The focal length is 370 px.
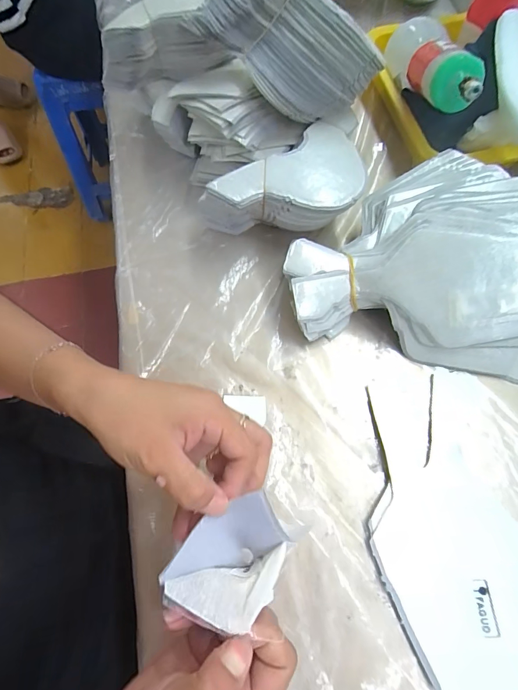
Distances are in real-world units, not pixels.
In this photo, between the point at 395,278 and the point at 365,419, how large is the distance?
126mm

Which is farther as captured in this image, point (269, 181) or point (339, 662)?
point (269, 181)

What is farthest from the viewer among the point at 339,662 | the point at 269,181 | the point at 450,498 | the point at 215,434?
the point at 269,181

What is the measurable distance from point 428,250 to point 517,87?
20.5 cm

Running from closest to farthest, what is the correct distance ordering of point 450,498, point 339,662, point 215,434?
point 215,434 < point 339,662 < point 450,498

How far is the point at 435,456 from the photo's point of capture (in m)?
0.310

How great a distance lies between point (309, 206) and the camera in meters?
0.338

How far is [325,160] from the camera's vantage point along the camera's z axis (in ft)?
1.144

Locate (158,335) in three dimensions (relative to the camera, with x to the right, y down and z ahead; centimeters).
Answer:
(-10.0, -1.0, 37.0)

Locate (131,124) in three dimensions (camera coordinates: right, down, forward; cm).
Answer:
(-16.8, -29.0, 48.8)

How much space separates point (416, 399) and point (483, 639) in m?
0.174

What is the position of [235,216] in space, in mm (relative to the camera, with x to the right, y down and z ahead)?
(-23, -125, 361)

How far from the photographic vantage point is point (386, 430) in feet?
1.066

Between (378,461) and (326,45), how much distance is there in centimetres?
35.2

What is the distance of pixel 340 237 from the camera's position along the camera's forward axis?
16.11 inches

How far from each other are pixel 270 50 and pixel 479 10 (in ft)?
0.996

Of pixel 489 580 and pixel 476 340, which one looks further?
pixel 476 340

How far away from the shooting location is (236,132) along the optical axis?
35.9 cm

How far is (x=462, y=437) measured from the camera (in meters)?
0.316

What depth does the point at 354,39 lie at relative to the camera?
308 mm

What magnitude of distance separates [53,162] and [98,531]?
1.528m

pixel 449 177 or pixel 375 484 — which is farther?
pixel 449 177

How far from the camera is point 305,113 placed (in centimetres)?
34.9
